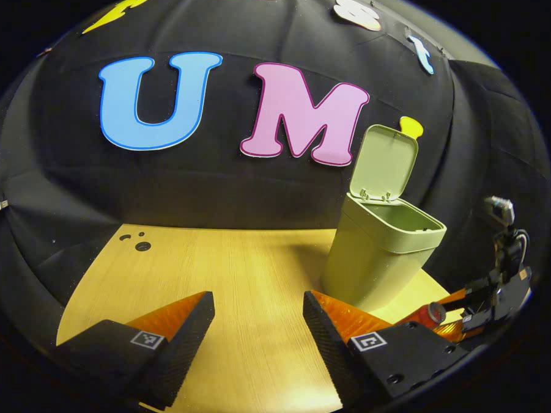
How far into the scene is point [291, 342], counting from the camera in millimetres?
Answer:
315 mm
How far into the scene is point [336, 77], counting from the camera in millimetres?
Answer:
439 mm
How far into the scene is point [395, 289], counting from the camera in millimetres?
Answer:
361 mm
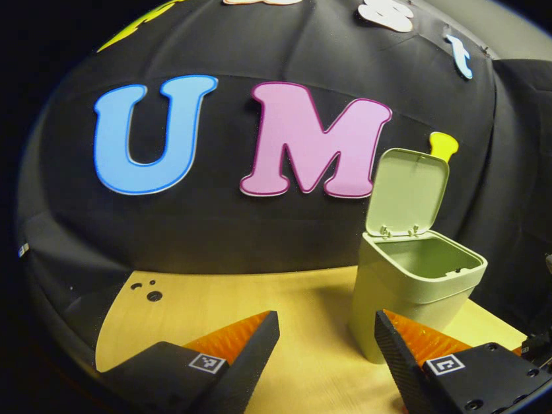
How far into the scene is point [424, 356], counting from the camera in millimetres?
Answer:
57 mm
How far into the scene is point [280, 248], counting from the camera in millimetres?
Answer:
602 mm
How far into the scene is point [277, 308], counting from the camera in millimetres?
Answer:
509 mm
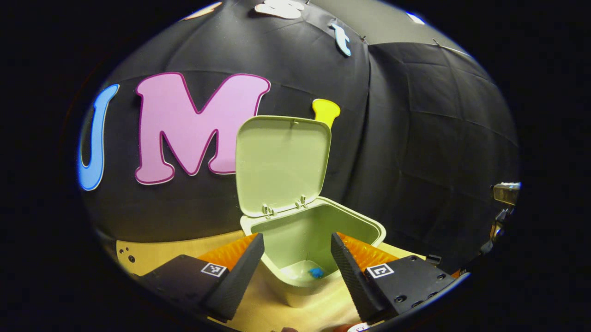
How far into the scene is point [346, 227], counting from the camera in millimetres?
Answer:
275 mm
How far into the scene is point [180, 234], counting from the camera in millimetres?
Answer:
336 mm
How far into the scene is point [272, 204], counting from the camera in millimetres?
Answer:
269 mm
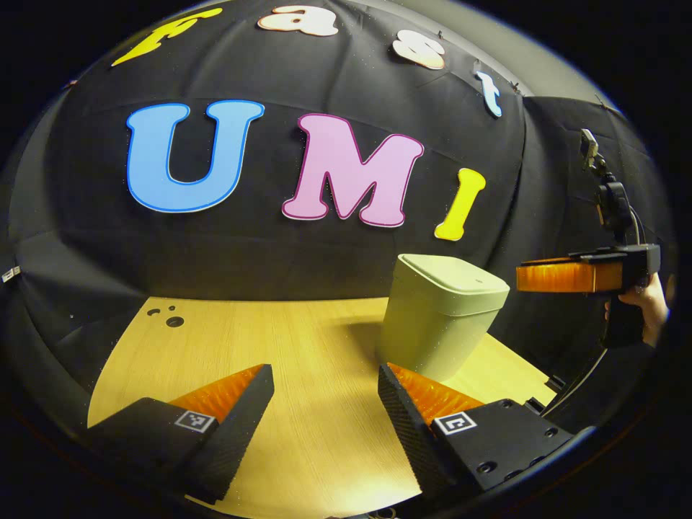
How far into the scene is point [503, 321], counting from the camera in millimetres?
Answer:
928 mm
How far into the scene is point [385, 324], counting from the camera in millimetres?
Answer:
536 mm
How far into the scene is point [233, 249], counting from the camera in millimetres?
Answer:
555 mm
